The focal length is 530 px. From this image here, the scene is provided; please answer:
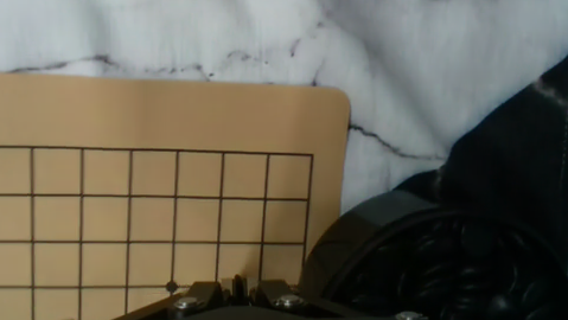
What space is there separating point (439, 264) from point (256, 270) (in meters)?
0.09

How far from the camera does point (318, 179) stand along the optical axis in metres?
0.28

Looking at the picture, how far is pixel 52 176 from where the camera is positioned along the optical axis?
0.823 ft

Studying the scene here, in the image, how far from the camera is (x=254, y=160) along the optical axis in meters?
0.27

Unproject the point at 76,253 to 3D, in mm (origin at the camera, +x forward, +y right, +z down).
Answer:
(261, -103, 46)

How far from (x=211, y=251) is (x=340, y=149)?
3.31 inches

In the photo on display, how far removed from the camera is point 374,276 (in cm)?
24.9

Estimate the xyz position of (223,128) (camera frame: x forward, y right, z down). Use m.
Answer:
(0.261, -0.030, -0.015)

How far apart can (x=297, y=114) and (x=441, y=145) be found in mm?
78

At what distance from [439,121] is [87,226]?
7.27 inches

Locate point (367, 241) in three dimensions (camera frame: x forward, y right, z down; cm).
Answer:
(24.0, 3.6, 3.6)

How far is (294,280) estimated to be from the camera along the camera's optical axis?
0.29 m

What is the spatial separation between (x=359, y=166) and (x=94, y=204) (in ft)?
0.44

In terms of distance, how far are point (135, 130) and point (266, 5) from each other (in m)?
0.09

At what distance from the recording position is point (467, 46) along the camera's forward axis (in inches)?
10.80

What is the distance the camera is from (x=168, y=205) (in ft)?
0.87

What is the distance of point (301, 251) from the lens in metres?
0.28

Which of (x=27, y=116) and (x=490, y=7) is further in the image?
(x=490, y=7)

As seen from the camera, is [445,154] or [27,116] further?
[445,154]

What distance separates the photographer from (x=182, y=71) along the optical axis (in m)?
0.25
